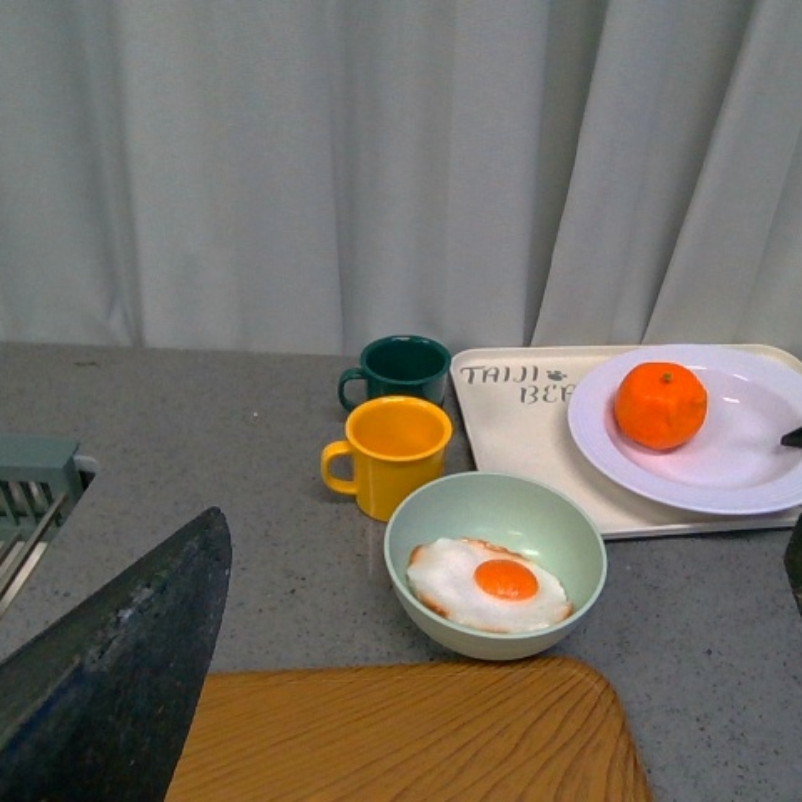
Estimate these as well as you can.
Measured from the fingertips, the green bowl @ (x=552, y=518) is three hundred fifty-three millimetres away.
